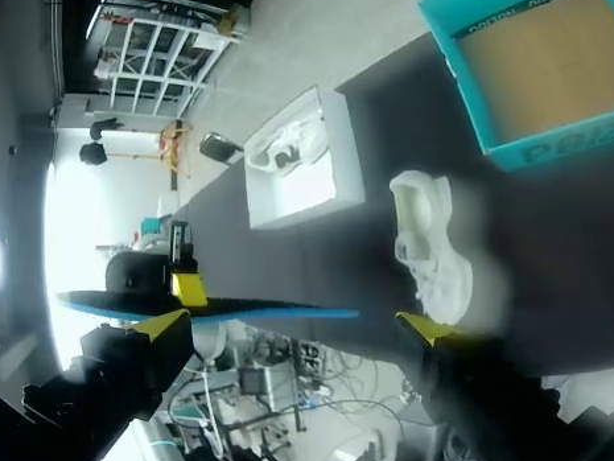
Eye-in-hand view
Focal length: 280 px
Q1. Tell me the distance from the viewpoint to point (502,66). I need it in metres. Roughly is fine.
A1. Somewhere near 0.34 metres.

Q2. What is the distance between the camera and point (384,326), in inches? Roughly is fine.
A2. Its depth is about 24 inches.

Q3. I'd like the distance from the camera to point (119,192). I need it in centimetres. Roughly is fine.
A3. Maybe 390 centimetres.

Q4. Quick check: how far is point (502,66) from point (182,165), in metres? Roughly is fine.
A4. About 5.13 metres.

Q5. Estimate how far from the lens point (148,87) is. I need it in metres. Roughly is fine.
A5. It's roughly 3.92 metres from the lens.

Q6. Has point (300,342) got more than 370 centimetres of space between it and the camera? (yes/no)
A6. no

